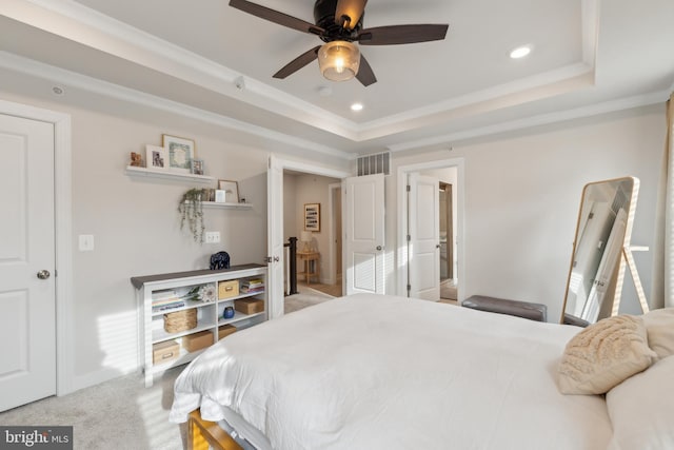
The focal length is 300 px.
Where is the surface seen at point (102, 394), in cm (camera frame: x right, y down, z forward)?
(-179, 130, 227)

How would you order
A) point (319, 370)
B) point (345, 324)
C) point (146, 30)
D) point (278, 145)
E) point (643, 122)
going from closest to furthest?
point (319, 370)
point (345, 324)
point (146, 30)
point (643, 122)
point (278, 145)

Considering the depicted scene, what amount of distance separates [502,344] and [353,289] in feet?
10.9

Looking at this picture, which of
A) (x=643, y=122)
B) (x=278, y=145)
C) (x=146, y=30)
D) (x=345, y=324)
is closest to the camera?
(x=345, y=324)

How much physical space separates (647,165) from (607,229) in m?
0.87

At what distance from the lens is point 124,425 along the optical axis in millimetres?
1920

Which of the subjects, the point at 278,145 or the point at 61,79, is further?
the point at 278,145

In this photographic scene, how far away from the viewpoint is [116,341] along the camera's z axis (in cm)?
253

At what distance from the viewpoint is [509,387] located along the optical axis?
108 centimetres

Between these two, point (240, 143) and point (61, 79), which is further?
point (240, 143)

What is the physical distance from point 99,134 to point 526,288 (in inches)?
175

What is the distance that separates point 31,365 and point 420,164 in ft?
14.4

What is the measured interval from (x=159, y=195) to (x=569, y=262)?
4.14 meters

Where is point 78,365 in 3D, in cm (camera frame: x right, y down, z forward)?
(-205, 111, 235)

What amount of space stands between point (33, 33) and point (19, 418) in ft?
8.24

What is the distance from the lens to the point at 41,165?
2.21 meters

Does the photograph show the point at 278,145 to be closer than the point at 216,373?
No

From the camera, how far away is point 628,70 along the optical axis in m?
2.27

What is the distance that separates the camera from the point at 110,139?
252 cm

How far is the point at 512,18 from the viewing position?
6.61 ft

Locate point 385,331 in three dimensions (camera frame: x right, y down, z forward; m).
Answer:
(0.28, 0.60, 1.67)

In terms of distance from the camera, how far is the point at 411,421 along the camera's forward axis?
923mm

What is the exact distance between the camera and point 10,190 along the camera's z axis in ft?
6.89
